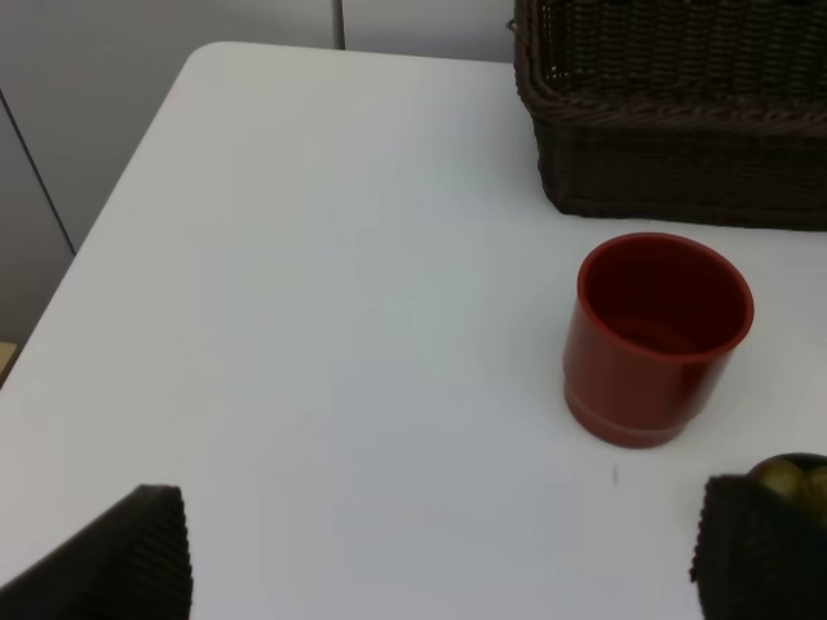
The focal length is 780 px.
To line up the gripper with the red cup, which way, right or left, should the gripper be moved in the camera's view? Right
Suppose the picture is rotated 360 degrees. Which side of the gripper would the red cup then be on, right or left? Right
